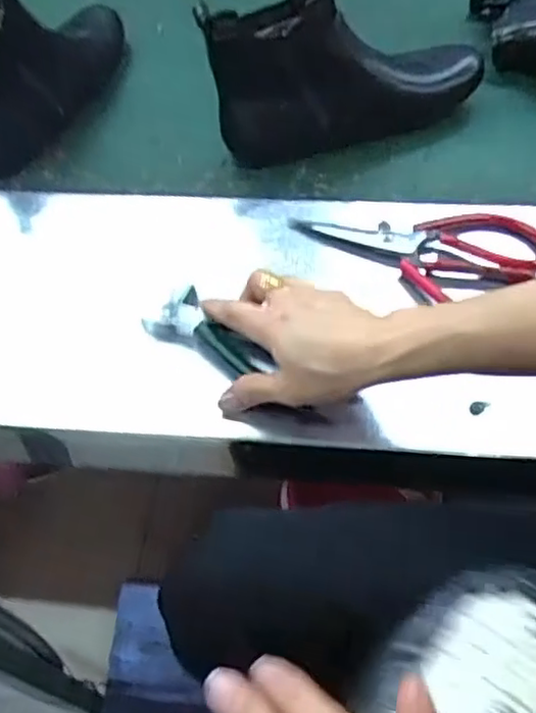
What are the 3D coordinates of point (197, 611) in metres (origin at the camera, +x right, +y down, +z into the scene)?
(-0.040, 0.146, 0.381)

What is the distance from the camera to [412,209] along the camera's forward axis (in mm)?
580

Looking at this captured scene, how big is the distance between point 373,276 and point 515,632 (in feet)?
1.034

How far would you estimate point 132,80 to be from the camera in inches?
29.74

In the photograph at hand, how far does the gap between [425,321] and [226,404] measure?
0.153 metres

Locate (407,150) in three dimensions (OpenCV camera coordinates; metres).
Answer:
(0.131, -0.192, 0.659)

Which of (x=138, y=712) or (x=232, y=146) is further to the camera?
(x=138, y=712)

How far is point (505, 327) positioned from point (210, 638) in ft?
0.774

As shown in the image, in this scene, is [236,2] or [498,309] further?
[236,2]

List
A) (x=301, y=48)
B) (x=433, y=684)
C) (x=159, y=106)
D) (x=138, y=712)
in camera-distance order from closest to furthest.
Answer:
(x=433, y=684) < (x=301, y=48) < (x=159, y=106) < (x=138, y=712)

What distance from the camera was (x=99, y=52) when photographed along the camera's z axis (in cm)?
72.4

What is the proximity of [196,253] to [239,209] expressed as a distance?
5.7 cm

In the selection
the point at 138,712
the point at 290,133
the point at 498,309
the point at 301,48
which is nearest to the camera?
the point at 498,309

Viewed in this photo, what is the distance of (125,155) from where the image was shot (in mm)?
676

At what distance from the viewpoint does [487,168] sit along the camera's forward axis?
0.665 metres

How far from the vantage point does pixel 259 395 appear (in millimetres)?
469

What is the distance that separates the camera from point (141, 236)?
630 mm

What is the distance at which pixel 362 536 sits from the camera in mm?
406

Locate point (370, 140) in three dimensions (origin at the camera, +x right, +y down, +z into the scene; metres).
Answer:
(0.096, -0.201, 0.660)

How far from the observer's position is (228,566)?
1.274ft

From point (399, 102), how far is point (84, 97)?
0.305 m

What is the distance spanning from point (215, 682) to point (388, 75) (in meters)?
0.549
